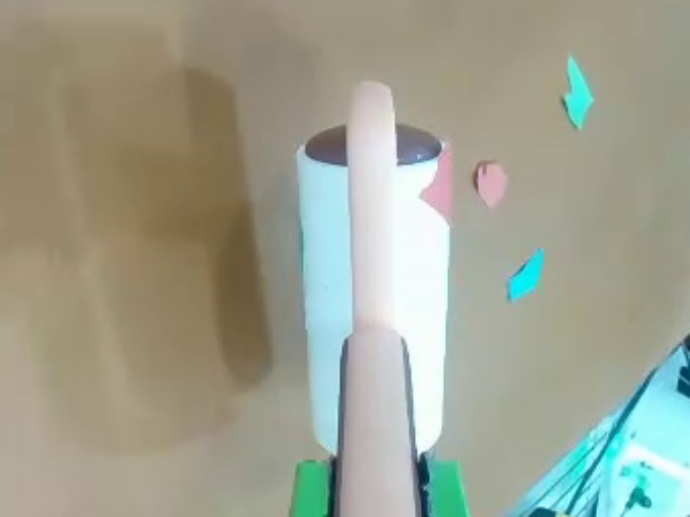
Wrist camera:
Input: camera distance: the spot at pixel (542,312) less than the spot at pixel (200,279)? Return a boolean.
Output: False
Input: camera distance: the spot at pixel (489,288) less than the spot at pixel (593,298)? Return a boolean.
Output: True
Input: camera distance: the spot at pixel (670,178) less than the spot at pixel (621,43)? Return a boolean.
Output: False
